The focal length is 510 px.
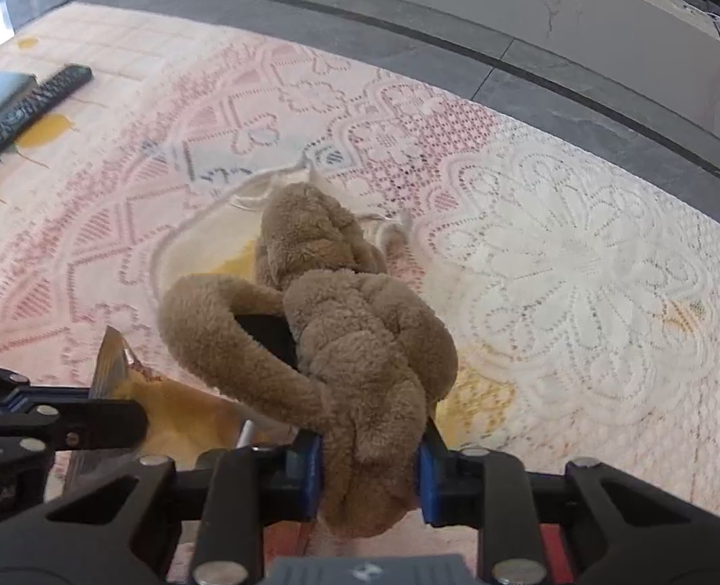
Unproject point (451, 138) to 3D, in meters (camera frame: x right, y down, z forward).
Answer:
(0.076, -0.130, 0.411)

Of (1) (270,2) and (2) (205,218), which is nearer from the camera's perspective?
(2) (205,218)

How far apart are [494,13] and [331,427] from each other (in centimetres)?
158.2

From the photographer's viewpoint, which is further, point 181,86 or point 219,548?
point 181,86

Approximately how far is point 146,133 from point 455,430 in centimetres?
33.6

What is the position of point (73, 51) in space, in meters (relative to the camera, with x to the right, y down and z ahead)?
(-0.333, -0.280, 0.474)

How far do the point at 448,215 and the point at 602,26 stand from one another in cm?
129.2

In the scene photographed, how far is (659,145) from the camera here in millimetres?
1167

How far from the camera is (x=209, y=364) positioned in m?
0.12

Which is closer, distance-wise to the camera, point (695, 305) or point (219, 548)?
point (219, 548)

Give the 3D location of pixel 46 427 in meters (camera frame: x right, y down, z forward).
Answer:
(-0.088, 0.037, 0.120)

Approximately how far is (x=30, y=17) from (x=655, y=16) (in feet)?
7.04

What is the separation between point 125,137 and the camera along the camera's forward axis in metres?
0.39

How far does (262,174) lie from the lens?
340 millimetres

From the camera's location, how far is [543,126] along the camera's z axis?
1143 millimetres

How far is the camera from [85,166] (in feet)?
1.20

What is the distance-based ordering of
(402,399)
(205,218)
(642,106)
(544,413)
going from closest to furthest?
(402,399), (544,413), (205,218), (642,106)

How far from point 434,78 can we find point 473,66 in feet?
0.47

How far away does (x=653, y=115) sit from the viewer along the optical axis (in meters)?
1.25

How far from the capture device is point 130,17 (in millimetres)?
523

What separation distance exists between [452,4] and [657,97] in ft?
2.29

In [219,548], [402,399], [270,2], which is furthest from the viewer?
[270,2]

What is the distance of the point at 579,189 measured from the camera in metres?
0.40
